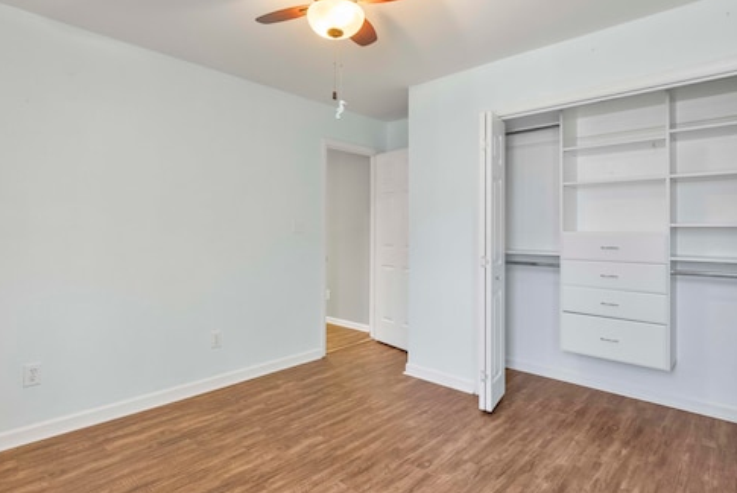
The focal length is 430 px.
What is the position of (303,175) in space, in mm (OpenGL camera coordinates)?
(-625, 672, -4040)

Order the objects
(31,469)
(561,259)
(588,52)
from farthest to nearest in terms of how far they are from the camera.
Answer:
(561,259)
(588,52)
(31,469)

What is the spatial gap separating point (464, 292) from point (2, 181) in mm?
3154

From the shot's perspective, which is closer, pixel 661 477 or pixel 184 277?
pixel 661 477

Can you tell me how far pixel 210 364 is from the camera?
134 inches

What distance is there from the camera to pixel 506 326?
13.5ft

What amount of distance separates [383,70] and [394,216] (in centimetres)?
162

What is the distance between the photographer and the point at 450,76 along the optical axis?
348cm

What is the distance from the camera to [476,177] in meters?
3.33

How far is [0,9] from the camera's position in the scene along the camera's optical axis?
2367 millimetres

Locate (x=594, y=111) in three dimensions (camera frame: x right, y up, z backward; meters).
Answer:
(1.79, 1.07, -3.44)

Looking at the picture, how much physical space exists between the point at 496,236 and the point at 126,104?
275cm

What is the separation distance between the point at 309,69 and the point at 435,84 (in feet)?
3.49

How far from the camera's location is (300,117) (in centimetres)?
400

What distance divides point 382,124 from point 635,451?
3.69 m

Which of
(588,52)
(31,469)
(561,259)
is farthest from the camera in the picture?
(561,259)

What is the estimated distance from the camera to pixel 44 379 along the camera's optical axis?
2577 millimetres

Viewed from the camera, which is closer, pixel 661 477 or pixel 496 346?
pixel 661 477

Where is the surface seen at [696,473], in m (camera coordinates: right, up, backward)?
(1.71, -1.18, -2.31)

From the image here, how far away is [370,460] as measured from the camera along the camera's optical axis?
7.88 feet

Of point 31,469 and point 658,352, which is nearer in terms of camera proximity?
point 31,469

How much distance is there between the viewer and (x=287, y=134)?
391 cm

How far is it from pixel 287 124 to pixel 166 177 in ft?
4.11
